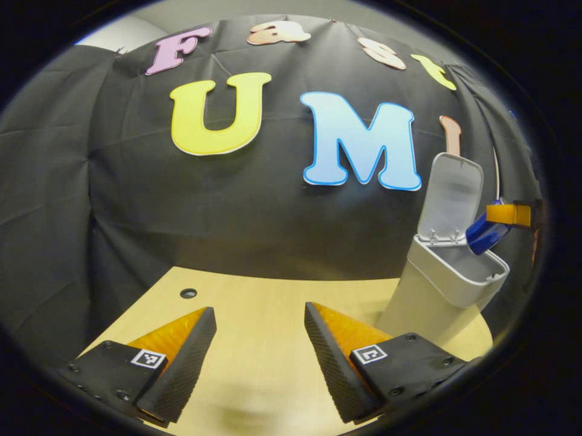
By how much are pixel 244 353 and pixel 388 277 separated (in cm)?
56.2

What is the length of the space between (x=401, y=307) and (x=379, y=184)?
0.387 metres

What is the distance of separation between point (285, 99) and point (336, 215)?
426mm

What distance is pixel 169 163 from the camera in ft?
1.661

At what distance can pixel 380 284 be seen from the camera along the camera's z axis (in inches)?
25.07

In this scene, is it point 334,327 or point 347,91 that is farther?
point 347,91

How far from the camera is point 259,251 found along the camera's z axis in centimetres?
59.5

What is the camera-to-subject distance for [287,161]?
524mm

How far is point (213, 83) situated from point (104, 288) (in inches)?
44.02

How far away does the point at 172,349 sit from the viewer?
0.065 metres

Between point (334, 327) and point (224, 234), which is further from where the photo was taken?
point (224, 234)

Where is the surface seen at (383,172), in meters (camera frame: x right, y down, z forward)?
(0.281, -0.152, 0.521)

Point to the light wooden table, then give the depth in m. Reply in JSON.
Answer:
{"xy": [256, 315], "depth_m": 0.468}

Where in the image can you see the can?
[482, 233]

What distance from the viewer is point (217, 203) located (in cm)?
55.1

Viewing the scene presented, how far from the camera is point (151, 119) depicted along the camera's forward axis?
45.9 cm

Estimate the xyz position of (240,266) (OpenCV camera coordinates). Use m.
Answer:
(-0.165, 0.186, 0.613)

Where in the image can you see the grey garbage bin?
(438, 297)

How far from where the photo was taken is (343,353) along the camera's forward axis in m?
0.072

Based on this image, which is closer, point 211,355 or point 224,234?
point 211,355
